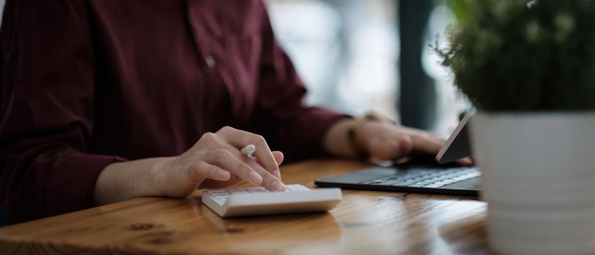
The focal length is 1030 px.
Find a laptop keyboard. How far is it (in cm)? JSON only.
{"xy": [426, 178], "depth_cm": 138.6}
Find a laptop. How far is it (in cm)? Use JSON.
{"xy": [421, 172], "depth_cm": 146.7}
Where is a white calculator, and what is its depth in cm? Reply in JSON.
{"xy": [270, 200], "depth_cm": 111.8}
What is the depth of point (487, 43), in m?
0.945
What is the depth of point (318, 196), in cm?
113.0
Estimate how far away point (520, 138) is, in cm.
95.0
